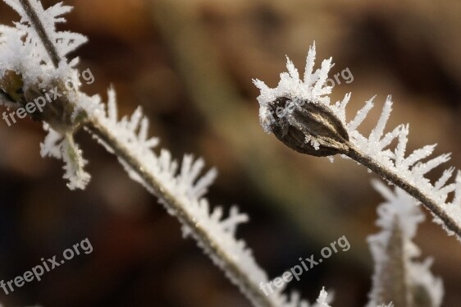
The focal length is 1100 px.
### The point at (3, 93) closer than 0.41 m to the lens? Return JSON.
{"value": true}

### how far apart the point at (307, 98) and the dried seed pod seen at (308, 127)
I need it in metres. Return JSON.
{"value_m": 0.004}

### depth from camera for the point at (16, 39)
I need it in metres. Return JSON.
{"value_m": 0.168}

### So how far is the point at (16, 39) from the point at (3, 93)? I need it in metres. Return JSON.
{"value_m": 0.009}

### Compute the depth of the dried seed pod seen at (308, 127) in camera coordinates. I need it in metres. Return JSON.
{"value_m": 0.163}

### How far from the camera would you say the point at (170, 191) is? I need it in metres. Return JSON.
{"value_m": 0.180}

